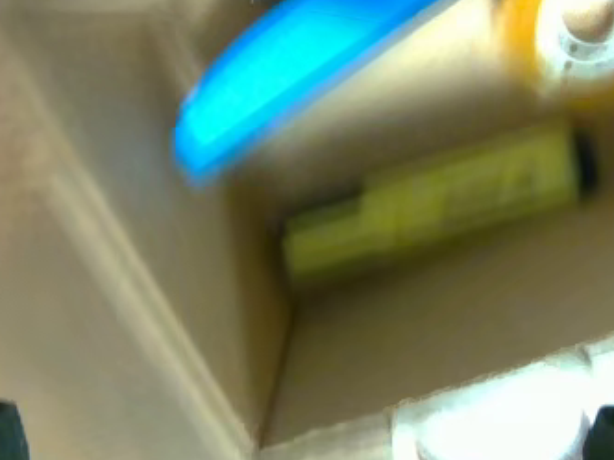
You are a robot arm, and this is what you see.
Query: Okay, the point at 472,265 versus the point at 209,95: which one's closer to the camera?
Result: point at 209,95
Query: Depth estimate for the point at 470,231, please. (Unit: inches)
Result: 8.5
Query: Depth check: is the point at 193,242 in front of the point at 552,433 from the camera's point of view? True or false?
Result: true
